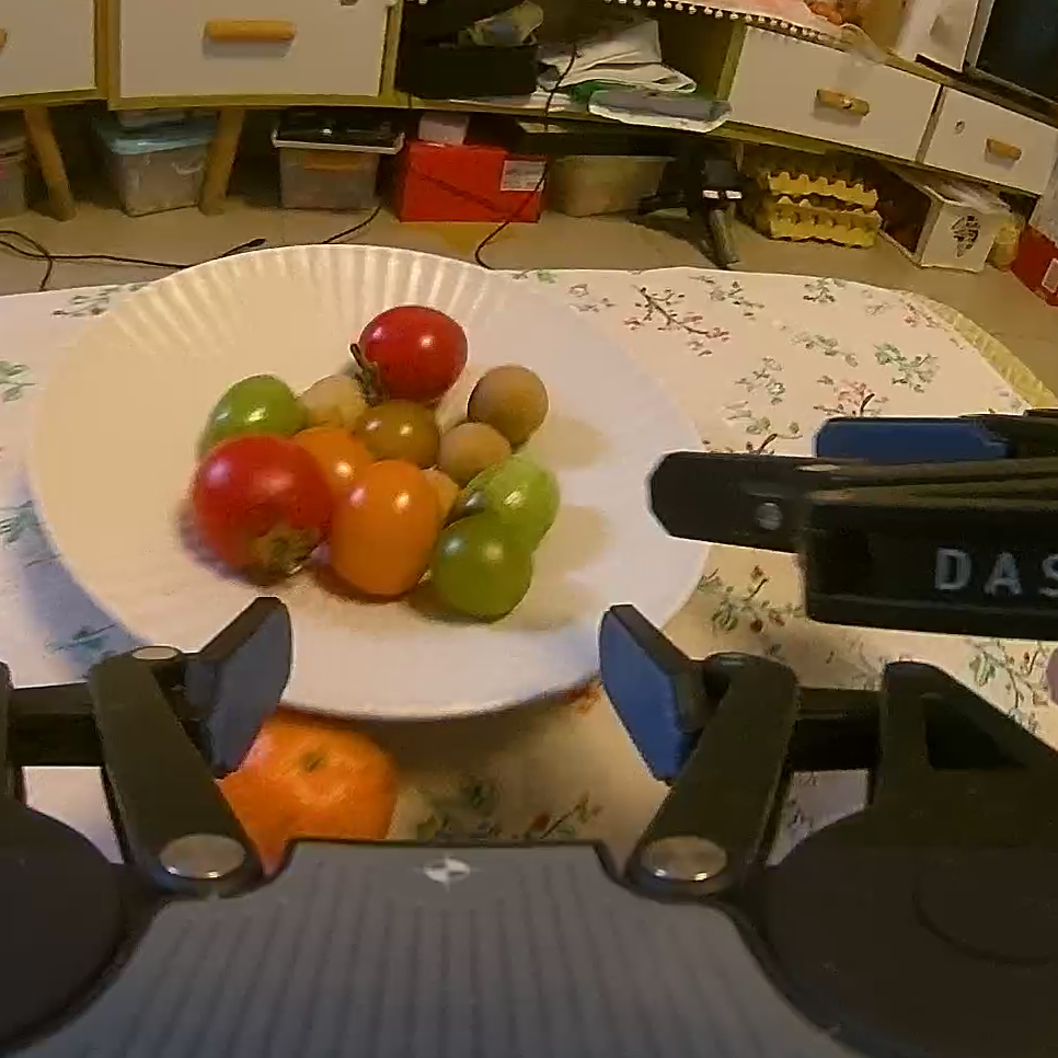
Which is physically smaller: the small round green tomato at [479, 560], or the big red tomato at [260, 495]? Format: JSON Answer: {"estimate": "small round green tomato"}
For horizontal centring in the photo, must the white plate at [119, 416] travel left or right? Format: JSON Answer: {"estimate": "right"}
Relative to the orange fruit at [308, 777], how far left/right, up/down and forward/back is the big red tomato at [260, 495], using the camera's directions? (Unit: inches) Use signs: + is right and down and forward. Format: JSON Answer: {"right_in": -0.7, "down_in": -2.3, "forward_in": 1.8}
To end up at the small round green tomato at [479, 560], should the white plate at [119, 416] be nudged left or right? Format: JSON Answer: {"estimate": "right"}
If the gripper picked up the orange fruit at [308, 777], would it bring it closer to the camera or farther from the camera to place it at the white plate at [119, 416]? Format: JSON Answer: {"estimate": "farther"}
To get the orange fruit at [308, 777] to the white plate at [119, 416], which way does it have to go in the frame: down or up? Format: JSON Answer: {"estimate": "up"}
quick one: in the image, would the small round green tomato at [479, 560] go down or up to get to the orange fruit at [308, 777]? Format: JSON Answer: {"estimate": "down"}
